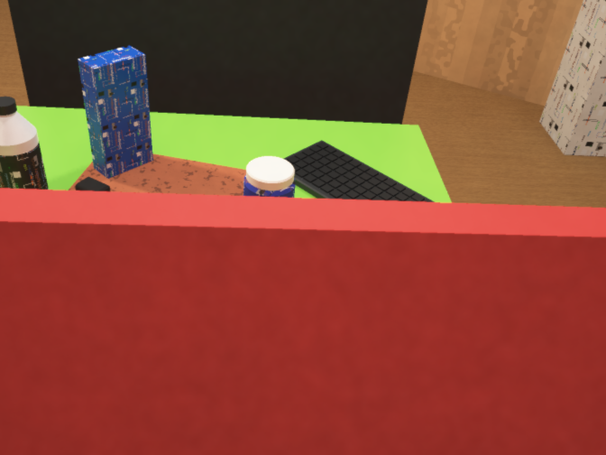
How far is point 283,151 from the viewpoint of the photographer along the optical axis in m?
1.105

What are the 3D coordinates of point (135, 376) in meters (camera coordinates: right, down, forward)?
(-0.075, 0.066, 0.278)

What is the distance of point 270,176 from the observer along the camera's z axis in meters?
0.786

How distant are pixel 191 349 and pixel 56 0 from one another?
1.115 metres

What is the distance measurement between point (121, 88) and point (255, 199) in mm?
753

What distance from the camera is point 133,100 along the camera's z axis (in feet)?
3.124

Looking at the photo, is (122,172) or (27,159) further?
(122,172)

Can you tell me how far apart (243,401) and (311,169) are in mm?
763

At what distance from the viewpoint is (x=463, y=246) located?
0.794 feet

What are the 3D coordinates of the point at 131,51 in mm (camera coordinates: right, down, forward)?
(-257, -263, 928)

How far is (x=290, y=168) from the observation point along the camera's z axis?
31.71 inches

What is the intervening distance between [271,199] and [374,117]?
117.5 centimetres

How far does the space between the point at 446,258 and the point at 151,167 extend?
84.7 centimetres

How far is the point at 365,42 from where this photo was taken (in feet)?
4.172

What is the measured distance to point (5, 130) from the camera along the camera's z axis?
0.838m

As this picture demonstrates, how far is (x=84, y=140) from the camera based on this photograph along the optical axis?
3.524 ft

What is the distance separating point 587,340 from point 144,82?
813 mm

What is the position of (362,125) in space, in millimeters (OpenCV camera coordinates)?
(116, -199, 1204)

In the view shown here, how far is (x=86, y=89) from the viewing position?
36.03 inches
